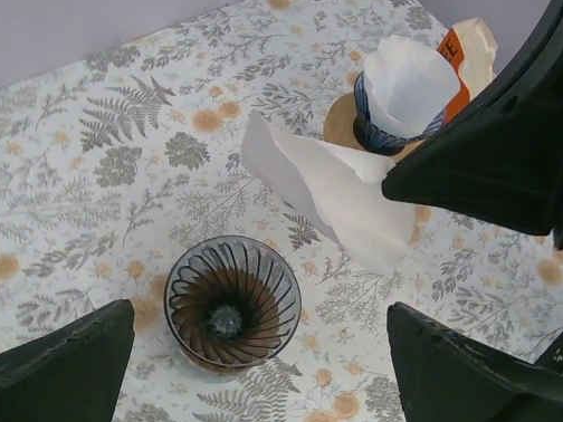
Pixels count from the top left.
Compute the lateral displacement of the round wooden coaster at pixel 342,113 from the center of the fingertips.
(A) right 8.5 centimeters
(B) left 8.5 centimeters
(A)
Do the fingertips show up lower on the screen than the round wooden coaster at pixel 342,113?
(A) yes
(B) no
(A)
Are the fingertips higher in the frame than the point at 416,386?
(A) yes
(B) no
(A)
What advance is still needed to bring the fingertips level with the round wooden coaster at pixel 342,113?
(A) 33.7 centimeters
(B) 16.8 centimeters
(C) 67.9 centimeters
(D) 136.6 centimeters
(A)
